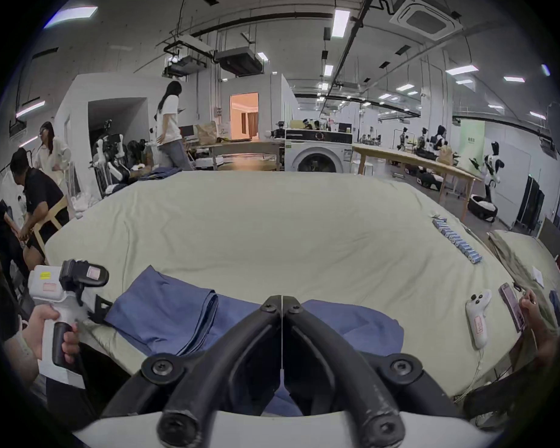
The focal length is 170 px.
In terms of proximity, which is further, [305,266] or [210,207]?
[210,207]

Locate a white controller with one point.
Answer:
(477,316)

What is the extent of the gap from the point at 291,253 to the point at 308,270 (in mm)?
62

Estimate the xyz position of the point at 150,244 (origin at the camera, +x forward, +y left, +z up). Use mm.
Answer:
(377, 347, -55)

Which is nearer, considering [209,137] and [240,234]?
[240,234]

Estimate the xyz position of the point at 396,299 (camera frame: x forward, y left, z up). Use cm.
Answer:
(24.3, -20.9, -13.7)

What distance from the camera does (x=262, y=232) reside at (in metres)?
0.44

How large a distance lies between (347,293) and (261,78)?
6896 mm

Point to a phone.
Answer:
(512, 306)

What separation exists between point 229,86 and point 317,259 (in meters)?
7.08

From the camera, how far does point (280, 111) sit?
208.41 inches

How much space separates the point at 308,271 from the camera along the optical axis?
0.32m

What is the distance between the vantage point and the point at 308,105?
6541 mm

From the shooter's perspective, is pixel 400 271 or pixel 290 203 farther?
pixel 290 203

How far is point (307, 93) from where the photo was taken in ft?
20.94

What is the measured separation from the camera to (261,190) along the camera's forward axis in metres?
0.73

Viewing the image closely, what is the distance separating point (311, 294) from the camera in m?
0.27

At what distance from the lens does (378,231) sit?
17.29 inches

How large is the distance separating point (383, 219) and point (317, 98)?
8172 millimetres
